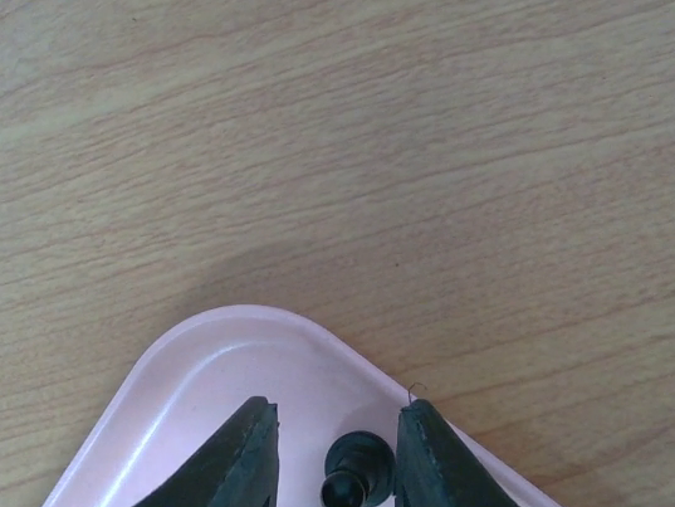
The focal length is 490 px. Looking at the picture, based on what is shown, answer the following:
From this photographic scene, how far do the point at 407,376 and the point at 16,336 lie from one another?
114 millimetres

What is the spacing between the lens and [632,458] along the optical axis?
9.7 centimetres

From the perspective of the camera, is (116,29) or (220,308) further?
(116,29)

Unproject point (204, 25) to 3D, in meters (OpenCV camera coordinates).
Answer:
(-0.038, -0.065, 0.140)

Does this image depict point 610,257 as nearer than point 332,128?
Yes

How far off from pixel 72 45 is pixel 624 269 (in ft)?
0.545

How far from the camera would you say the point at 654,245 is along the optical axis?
0.333 feet

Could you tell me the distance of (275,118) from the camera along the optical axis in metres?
0.129

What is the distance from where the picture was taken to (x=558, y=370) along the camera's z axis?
103 millimetres

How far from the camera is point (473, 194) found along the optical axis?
11.3 cm

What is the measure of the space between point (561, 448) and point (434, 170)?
66 millimetres

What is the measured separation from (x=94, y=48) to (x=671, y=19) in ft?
0.506

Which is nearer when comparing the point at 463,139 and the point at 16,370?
the point at 463,139

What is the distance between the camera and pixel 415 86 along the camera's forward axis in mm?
120

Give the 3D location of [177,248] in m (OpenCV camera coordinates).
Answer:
(-0.043, -0.001, 0.132)

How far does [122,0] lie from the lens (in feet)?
0.490

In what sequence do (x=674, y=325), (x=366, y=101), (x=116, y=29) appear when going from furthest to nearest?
(x=116, y=29), (x=366, y=101), (x=674, y=325)

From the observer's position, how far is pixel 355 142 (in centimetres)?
12.2

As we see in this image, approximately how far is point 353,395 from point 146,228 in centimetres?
7.3

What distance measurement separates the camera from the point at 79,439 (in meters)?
0.132

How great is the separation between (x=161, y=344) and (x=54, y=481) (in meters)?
0.058

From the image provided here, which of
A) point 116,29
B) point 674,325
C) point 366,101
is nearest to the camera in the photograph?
point 674,325

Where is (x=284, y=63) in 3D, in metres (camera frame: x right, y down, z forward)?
(-0.014, -0.051, 0.131)
